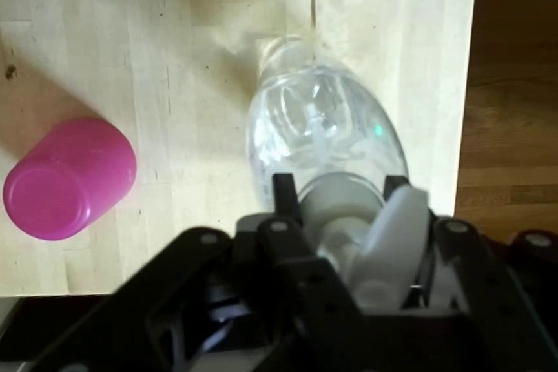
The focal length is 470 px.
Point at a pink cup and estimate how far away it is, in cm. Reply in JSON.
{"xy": [70, 179], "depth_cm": 30.0}
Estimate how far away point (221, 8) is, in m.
0.350
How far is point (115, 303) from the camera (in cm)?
9.5
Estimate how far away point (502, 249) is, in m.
0.124
